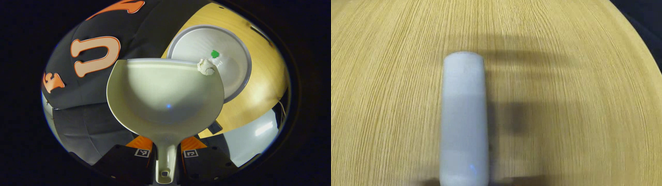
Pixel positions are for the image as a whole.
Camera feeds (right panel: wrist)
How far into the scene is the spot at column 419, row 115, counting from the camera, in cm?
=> 16.5 cm.
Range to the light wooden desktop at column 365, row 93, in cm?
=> 17.0 cm.
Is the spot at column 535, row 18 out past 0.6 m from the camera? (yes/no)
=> No.
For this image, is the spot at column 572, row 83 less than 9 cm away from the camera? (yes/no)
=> No.
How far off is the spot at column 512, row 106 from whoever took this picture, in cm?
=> 18.2 cm.
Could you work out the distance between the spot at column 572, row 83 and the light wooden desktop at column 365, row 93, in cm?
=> 22.6 cm.
